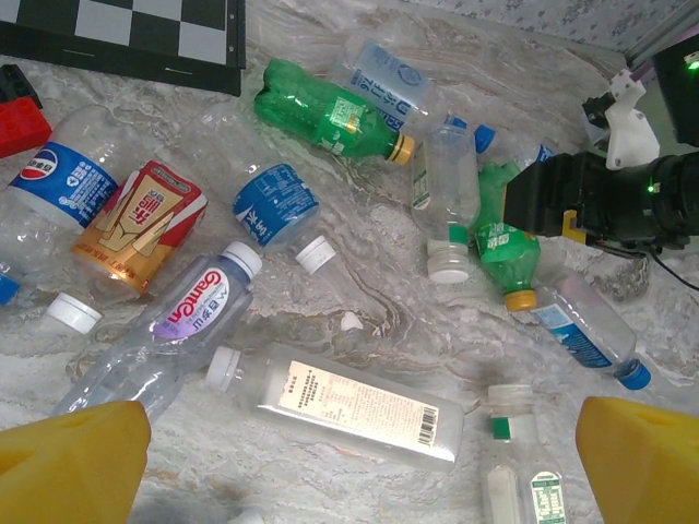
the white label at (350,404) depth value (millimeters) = 317
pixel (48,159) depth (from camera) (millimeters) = 296
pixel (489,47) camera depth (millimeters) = 612
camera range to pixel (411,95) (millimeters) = 446
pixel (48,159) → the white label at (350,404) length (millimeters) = 276
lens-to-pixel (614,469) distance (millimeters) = 81
